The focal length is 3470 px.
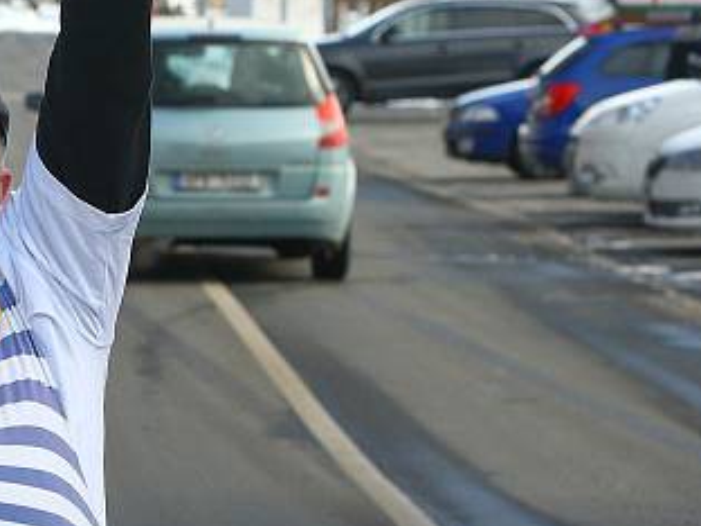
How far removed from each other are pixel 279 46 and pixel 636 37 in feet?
36.2

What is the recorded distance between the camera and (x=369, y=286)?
22338mm

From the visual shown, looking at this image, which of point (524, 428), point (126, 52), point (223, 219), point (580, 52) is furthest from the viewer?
point (580, 52)

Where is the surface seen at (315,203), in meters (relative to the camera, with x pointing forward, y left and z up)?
(21.97, 0.22, 0.38)

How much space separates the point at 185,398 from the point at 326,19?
201ft

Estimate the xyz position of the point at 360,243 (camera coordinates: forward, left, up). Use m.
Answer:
(26.15, -0.08, 0.14)

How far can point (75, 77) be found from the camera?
3.84m

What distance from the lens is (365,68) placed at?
47613 mm

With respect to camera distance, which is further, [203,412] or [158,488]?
[203,412]

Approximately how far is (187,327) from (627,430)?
15.0 ft

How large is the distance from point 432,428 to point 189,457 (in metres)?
1.49

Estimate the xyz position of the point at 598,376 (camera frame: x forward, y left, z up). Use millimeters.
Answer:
(17455, -1242, -568)

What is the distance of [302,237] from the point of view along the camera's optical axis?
22063 mm

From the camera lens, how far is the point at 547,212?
30.5 metres

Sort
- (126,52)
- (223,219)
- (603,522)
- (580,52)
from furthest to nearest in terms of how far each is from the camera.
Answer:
(580,52) > (223,219) > (603,522) > (126,52)

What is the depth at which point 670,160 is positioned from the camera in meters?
26.0

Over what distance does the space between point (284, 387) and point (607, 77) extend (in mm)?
16957

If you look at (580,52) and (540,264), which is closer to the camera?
(540,264)

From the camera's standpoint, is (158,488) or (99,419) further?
(158,488)

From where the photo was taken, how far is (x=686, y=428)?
1543 cm

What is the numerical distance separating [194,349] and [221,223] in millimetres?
3928

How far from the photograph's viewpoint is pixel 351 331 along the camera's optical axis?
19.3 meters

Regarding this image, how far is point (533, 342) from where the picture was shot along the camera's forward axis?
19006mm
